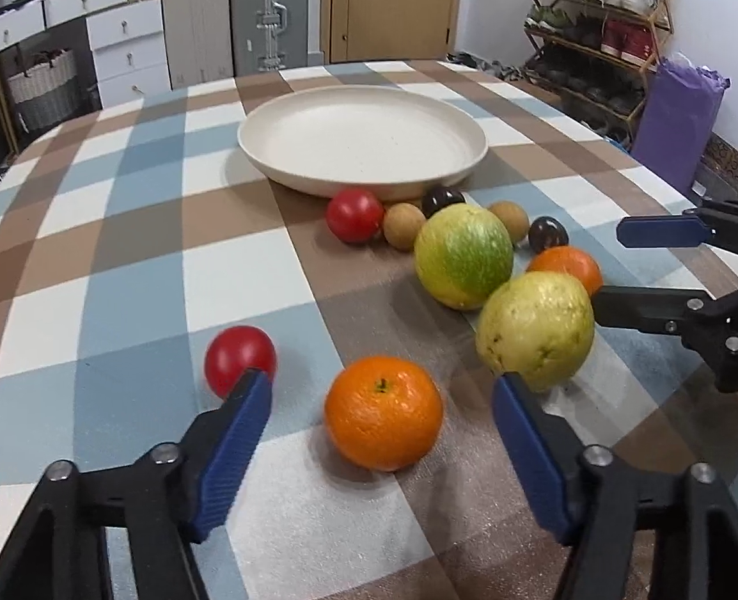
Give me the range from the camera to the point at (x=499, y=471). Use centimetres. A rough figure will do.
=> 17cm from the camera.
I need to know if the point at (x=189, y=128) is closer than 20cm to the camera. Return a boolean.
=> False
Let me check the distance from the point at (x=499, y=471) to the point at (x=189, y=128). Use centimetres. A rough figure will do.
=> Roughly 47cm.
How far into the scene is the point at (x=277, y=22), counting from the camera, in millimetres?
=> 1538mm from the camera.
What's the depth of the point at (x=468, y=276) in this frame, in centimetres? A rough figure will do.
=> Roughly 20cm.
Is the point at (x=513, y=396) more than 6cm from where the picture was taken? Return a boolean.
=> True
